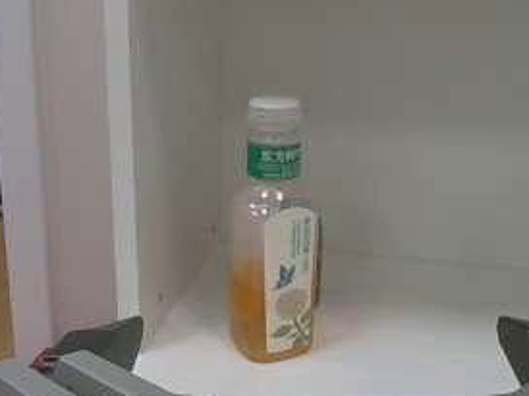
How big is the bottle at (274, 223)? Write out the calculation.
Real size ≈ 20.5 cm
Edges: (272, 360), (277, 97)
Apparent size = √((277 − 272)² + (360 − 97)²) = 263 px
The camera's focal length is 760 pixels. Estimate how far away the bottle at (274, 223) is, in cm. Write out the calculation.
Distance from the camera = focal length × real size / apparent size = 760 × 20.5 / 263 = 59.2 cm
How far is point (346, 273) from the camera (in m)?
0.76
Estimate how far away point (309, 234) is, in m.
0.58
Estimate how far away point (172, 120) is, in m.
0.63
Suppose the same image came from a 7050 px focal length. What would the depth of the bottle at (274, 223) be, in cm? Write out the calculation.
Distance from the camera = focal length × real size / apparent size = 7050 × 20.5 / 263 = 549.5 cm
